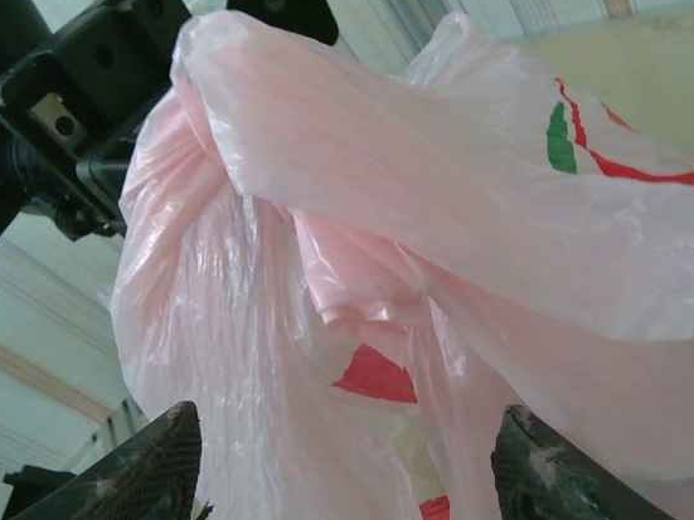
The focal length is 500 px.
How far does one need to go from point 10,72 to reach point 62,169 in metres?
0.031

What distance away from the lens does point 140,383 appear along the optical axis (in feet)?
0.418

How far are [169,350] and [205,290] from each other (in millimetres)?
19

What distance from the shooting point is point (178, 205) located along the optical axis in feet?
0.372

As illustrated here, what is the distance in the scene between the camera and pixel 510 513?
0.087 metres

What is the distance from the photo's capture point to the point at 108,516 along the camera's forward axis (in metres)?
0.069

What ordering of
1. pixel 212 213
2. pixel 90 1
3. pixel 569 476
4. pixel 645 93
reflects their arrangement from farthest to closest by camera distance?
pixel 90 1, pixel 645 93, pixel 212 213, pixel 569 476

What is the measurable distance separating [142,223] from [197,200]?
0.014 meters

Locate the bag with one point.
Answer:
(450, 215)

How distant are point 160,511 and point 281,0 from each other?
0.609 feet

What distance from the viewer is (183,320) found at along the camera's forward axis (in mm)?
120

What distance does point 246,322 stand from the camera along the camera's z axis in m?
0.116

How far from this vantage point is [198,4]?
20.2 cm

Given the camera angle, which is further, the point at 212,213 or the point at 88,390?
the point at 88,390

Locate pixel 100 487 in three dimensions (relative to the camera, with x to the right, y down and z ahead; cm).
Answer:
(-3.5, 3.2, 7.0)

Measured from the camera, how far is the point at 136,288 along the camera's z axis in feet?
0.391

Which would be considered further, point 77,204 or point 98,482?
point 77,204

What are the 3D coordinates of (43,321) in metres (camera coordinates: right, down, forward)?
(-0.392, 0.080, 0.635)
